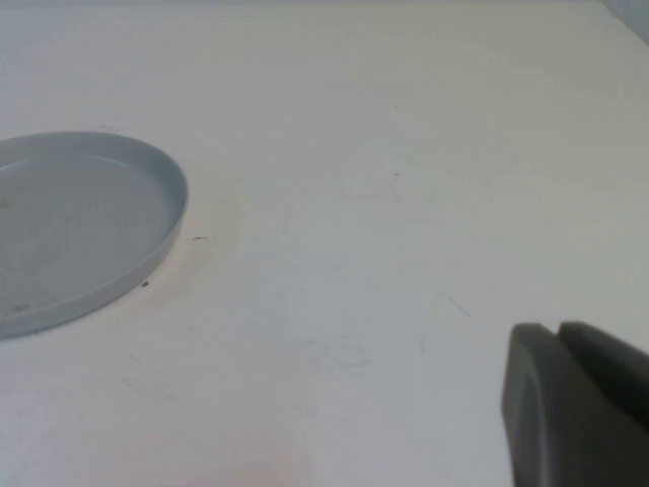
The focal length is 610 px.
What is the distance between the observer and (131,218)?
1.293 feet

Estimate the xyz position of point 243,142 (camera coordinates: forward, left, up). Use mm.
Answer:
(481, 62, 89)

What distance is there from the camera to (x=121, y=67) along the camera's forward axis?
58.0 cm

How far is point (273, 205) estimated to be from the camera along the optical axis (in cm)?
41.7

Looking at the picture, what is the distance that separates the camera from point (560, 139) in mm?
493

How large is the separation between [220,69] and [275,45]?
0.079 m

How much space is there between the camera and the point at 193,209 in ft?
1.347

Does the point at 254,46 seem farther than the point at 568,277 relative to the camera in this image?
Yes

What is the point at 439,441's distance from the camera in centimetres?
28.0

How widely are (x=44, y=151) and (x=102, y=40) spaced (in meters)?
0.242

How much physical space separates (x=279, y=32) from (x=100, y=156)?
294mm

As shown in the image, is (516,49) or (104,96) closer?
(104,96)

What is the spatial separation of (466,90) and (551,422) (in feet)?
1.695

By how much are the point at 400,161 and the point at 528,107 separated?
0.497 feet

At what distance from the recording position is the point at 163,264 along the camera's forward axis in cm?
36.8

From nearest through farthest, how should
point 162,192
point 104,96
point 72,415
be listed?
point 72,415 < point 162,192 < point 104,96

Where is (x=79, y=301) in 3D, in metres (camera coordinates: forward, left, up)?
(0.324, 0.127, -0.024)

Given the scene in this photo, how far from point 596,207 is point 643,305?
9.6 cm

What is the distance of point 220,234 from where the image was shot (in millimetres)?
391

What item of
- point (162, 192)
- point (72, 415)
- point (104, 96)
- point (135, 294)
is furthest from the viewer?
point (104, 96)

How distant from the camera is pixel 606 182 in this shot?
0.448m

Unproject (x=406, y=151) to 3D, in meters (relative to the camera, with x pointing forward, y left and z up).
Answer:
(0.475, -0.064, 0.081)

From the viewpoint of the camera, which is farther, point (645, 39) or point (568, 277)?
point (645, 39)
